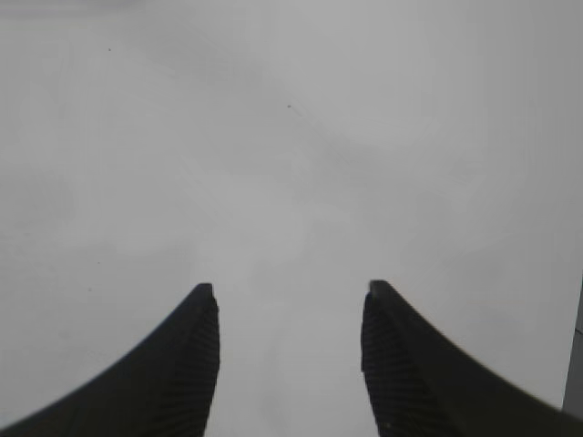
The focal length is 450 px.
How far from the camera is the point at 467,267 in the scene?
31.2cm

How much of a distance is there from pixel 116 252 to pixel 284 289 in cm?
10.4

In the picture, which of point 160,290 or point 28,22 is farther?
point 160,290

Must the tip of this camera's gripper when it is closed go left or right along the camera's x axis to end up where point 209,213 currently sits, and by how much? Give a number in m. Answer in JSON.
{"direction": "left", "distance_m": 0.049}

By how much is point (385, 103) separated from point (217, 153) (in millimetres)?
107

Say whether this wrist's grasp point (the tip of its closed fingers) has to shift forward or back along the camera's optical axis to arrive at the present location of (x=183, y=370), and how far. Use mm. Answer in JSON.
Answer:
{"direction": "back", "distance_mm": 37}

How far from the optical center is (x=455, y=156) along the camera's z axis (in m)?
0.29

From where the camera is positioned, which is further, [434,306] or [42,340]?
[434,306]

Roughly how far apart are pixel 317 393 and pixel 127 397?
265 mm

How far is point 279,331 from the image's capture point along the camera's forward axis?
29.3 centimetres

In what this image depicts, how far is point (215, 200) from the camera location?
26.5 centimetres

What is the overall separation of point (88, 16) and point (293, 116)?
11.9 centimetres

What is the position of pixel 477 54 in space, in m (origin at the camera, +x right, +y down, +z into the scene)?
(0.115, -0.091, 0.280)

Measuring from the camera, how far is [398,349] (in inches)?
3.47

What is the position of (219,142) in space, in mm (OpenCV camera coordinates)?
(-43, -34, 258)

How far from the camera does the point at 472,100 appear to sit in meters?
0.28

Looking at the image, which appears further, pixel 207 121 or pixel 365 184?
pixel 365 184

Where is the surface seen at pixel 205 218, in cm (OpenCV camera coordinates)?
(-5.2, 1.0, 26.6)

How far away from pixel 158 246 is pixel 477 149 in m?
0.21

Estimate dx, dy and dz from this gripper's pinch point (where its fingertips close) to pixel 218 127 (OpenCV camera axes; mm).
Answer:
(-42, -68, 135)

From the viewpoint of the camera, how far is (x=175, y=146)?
254 mm

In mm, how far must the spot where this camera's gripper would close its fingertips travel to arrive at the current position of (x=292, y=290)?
170

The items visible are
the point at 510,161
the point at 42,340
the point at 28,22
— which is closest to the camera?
the point at 28,22

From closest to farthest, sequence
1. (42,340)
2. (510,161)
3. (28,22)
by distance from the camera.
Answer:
(28,22), (42,340), (510,161)

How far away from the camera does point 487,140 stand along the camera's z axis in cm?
29.3

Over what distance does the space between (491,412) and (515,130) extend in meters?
0.27

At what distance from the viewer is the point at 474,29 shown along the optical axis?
27.6cm
